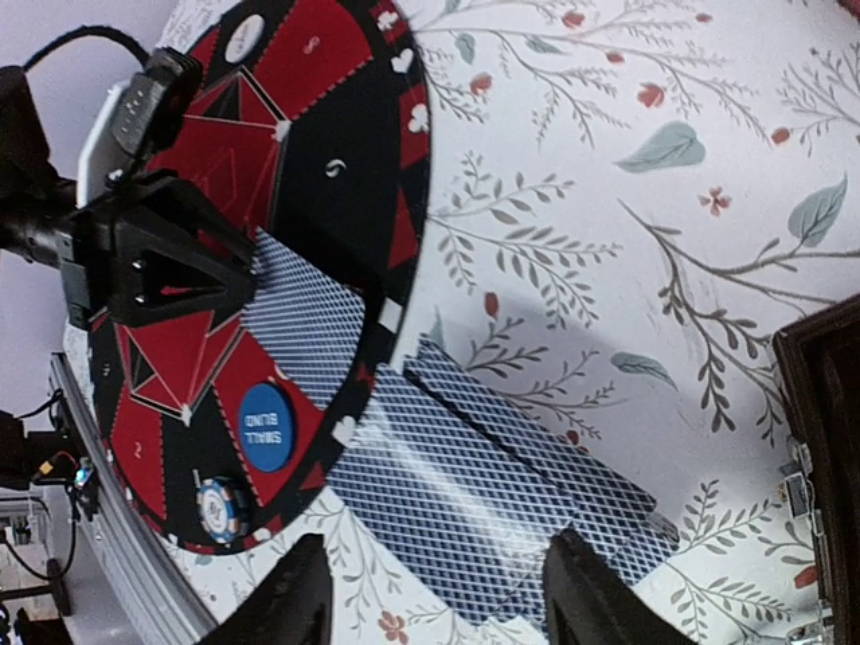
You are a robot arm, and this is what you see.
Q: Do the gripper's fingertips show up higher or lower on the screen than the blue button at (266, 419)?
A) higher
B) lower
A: B
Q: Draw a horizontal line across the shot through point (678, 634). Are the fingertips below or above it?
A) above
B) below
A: A
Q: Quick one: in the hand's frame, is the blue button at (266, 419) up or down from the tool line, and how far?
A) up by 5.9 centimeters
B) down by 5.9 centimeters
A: B
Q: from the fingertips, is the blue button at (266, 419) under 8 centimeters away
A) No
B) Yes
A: A
